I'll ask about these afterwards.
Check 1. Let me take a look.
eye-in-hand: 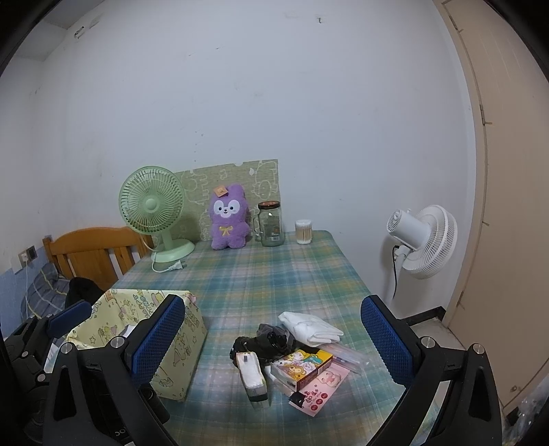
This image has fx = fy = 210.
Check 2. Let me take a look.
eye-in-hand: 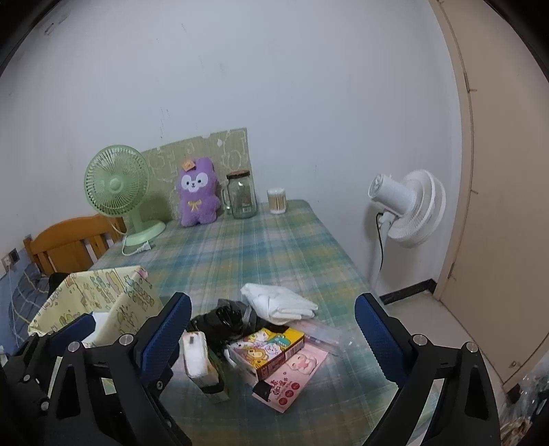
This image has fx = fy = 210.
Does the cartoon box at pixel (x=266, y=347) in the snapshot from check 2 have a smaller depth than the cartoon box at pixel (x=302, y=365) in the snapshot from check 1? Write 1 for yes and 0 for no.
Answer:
1
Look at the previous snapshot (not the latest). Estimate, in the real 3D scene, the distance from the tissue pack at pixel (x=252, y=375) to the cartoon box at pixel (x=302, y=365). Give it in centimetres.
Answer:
7.3
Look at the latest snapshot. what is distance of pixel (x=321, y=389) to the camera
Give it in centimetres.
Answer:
17.9
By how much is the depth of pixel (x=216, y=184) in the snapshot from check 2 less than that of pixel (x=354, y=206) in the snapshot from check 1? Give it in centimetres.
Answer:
11.6
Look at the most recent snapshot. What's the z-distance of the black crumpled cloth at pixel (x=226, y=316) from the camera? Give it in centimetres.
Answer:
20.0
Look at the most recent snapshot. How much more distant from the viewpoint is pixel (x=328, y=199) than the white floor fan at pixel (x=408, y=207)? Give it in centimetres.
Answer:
18.5
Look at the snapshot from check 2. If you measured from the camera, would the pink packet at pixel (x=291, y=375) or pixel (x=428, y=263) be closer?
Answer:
pink packet at pixel (x=291, y=375)
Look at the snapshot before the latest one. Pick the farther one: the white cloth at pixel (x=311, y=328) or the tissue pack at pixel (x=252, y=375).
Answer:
white cloth
